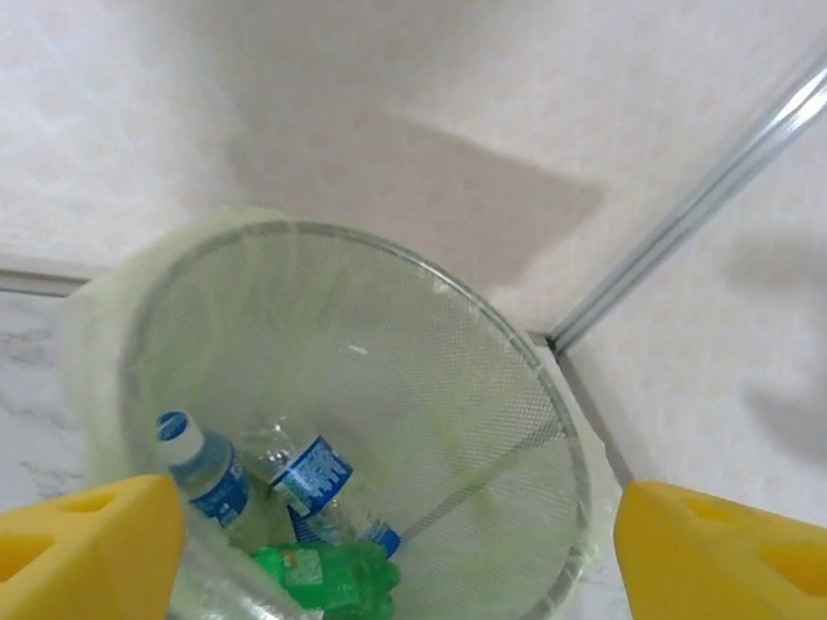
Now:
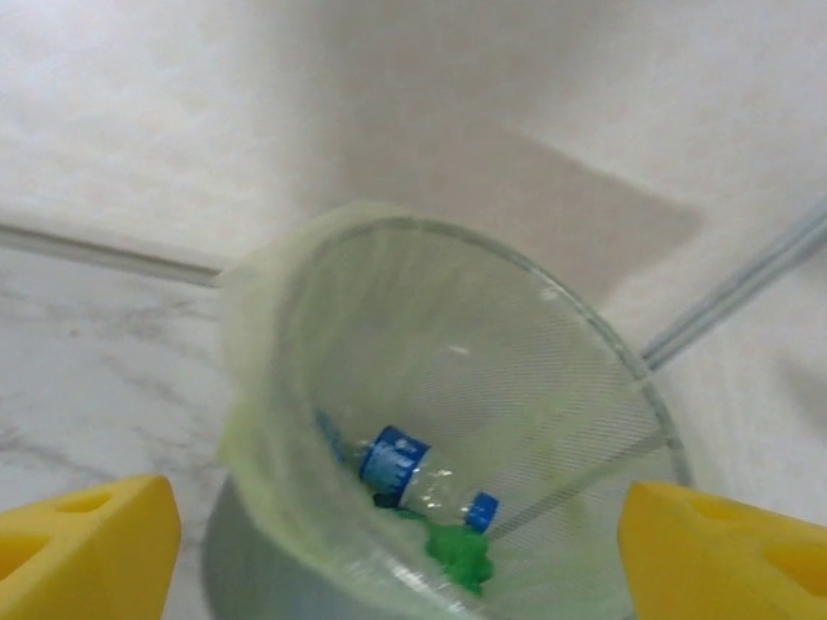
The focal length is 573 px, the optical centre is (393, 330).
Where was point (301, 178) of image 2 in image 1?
[186, 180]
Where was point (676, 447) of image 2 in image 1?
[570, 434]
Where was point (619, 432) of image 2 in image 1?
[518, 422]
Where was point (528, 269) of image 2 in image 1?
[416, 263]
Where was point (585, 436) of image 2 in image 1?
[488, 428]
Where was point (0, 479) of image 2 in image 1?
out of view
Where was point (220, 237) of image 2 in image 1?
[108, 247]
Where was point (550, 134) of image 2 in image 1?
[442, 118]
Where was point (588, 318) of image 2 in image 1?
[480, 309]
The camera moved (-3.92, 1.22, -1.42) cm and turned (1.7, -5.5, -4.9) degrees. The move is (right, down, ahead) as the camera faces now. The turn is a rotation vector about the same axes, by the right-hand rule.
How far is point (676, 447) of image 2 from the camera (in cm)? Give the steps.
Same point in image 1: (570, 434)
Lens distortion: small
With the camera's turn undone = (570, 434) rotated by (-1.7, 5.5, 4.9) degrees = (623, 473)
Disparity in x = 623 − 676 = -53 px
Pixels from centre = 623 − 393 = 230 px
Depth = (focal length × move right − pixels from centre × move ahead) ÷ disparity = (573 × (-3.92) − 230 × (-1.42)) ÷ (-53) = (-2246.16 − (-326.6)) ÷ (-53) = -1919.56 ÷ (-53) = 36.2 cm
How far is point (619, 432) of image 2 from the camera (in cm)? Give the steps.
Same point in image 1: (518, 422)
Lens distortion: small
With the camera's turn undone = (518, 422) rotated by (-1.7, 5.5, 4.9) degrees = (568, 455)
Disparity in x = 568 − 619 = -51 px
Pixels from centre = 568 − 393 = 175 px
Depth = (focal length × move right − pixels from centre × move ahead) ÷ disparity = (573 × (-3.92) − 175 × (-1.42)) ÷ (-51) = (-2246.16 − (-248.5)) ÷ (-51) = -1997.66 ÷ (-51) = 39.2 cm
